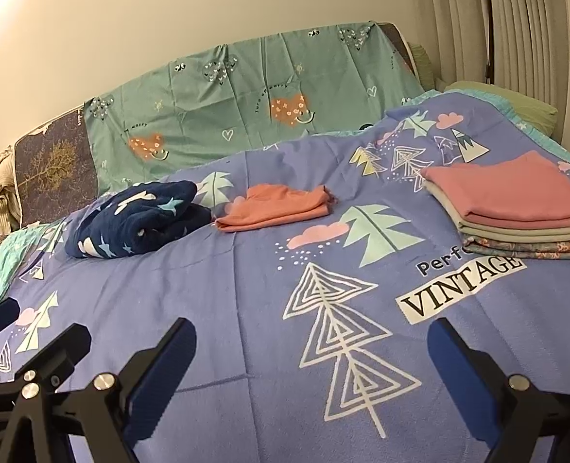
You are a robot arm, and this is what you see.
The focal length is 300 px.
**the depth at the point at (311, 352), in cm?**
26.9

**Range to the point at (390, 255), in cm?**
33.4

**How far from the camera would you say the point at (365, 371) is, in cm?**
23.8

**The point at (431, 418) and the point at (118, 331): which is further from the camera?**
point at (118, 331)

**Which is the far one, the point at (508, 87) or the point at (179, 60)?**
point at (179, 60)

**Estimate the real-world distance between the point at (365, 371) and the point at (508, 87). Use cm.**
117.1

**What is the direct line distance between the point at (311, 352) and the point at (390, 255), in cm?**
14.7

